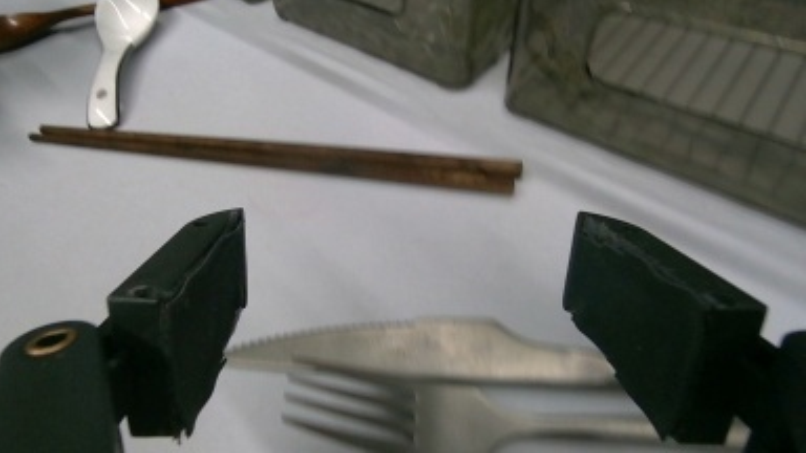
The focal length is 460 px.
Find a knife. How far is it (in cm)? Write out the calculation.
Position in the image: (446, 351)
Opposite edges: (421, 377), (423, 319)
Size in the image = √((423 - 421)² + (377 - 319)²) = 58 px
Real size ≈ 1.9 cm
Depth = focal length × real size / size in the image = 460 × 1.9 / 58 = 15.1 cm
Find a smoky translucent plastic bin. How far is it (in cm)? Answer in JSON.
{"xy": [660, 59], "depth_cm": 22.8}
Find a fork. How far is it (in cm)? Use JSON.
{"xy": [431, 416], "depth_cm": 13.5}
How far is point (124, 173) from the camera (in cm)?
22.1
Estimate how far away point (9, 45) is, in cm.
31.1
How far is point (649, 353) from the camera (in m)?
0.073
